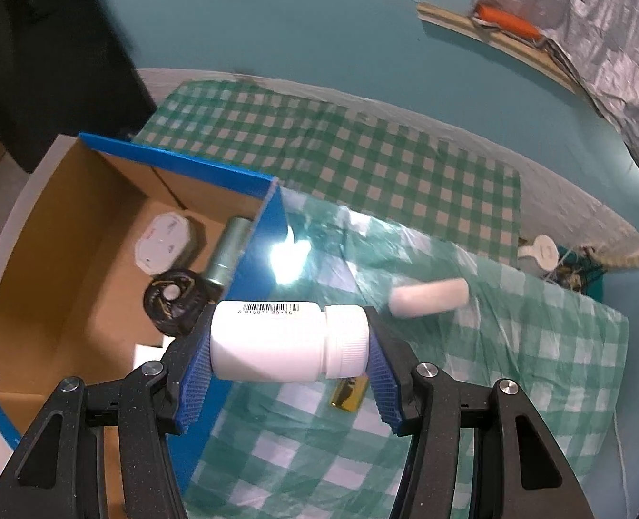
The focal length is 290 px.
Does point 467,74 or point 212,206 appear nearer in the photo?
point 212,206

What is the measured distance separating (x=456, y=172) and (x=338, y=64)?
41.5 centimetres

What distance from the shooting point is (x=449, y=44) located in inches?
18.14

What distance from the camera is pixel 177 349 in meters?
0.083

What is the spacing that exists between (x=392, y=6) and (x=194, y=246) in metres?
0.605

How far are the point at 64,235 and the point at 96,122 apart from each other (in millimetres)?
926

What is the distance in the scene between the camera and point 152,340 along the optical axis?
24.5cm

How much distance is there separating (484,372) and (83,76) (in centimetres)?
126.3

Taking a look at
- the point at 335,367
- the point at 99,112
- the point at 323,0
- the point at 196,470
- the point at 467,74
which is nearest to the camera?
the point at 335,367

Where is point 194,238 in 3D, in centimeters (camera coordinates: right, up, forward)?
(-12.2, 2.0, 26.9)

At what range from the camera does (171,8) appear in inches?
20.99

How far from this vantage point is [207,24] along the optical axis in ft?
1.920

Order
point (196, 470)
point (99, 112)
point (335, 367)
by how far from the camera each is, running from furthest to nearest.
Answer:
point (99, 112) > point (196, 470) > point (335, 367)

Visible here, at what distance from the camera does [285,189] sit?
293 mm

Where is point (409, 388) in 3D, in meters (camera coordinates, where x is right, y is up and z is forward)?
(0.026, -0.036, 0.074)

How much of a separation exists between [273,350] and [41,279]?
11.18 inches

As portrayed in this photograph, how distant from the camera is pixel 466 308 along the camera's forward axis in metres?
0.257

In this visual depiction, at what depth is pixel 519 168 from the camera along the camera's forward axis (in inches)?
26.69

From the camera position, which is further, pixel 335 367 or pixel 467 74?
pixel 467 74

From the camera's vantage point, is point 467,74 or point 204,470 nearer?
point 204,470

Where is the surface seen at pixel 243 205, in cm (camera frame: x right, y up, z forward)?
(-5.7, 4.1, 21.6)

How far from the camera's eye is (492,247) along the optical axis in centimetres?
62.9

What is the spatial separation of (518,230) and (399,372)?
29.34 inches
